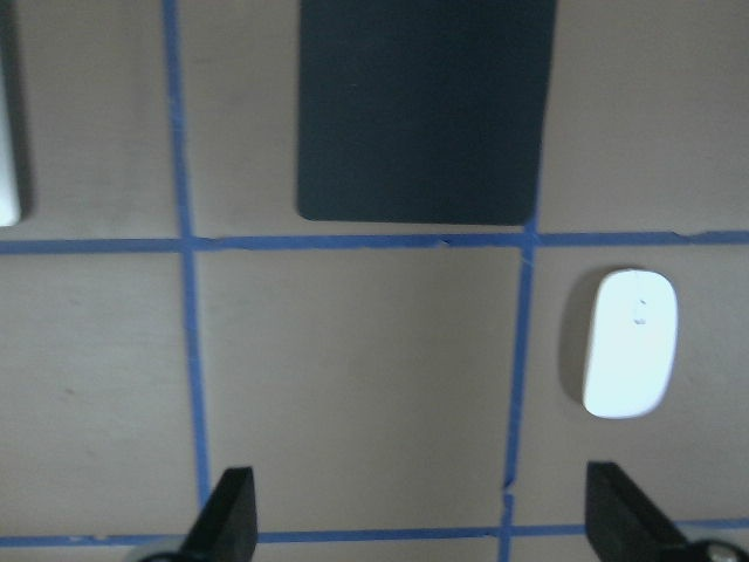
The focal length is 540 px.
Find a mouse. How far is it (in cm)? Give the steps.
Location: (636, 309)
Edges: (622, 419), (641, 270)
Size in pixels = sqrt((641 - 622)^2 + (419 - 270)^2) = 150 px
Actual size: about 11.2 cm
Distance from the camera = focal length * actual size / size in pixels = 540 * 11.2 / 150 = 40.3 cm
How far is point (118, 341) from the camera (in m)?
0.391
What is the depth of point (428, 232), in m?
0.378
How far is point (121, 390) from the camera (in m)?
0.401
